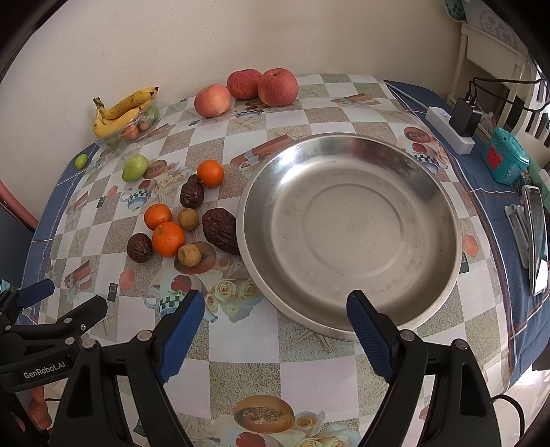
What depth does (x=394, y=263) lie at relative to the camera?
19.1cm

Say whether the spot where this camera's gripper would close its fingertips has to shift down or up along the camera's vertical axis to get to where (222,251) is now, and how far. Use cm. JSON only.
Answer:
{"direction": "up", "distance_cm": 2.0}

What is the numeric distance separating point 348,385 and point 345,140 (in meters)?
0.275

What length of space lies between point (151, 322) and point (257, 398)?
0.453 ft

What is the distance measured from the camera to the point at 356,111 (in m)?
0.302

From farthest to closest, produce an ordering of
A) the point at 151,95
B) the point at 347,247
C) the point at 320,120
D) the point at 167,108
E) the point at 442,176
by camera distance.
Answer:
the point at 167,108, the point at 151,95, the point at 320,120, the point at 442,176, the point at 347,247

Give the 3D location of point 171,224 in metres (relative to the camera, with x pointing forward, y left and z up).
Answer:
(0.216, 0.115, 0.013)

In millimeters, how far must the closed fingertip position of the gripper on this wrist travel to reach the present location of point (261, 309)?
70

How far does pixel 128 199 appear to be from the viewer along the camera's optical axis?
0.294 m

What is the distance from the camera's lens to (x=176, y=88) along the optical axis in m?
0.416

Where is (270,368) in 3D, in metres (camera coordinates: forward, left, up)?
(0.162, 0.004, -0.118)

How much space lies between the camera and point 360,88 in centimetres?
35.7

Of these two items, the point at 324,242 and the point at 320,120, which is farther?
the point at 320,120

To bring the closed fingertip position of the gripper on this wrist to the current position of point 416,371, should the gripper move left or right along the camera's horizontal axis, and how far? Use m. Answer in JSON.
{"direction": "right", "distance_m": 0.048}

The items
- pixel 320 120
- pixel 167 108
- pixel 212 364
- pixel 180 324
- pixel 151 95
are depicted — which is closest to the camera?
pixel 180 324

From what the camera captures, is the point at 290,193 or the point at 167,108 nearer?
the point at 290,193

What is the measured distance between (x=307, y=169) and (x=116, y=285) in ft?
0.973

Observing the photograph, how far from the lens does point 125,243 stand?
0.818 feet

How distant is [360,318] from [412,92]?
22.89 inches

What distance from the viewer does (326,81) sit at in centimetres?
37.7

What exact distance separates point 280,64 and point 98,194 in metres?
0.511

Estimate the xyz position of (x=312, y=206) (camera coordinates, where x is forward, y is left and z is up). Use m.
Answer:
(0.235, -0.043, 0.034)

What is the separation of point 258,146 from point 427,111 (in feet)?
1.270

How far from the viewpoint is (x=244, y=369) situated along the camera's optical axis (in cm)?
16.4

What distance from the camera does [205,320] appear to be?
0.191 metres

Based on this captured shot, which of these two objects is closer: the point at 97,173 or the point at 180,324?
the point at 180,324

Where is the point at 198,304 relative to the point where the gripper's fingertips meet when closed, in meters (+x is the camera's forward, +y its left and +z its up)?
(-0.025, 0.041, 0.000)
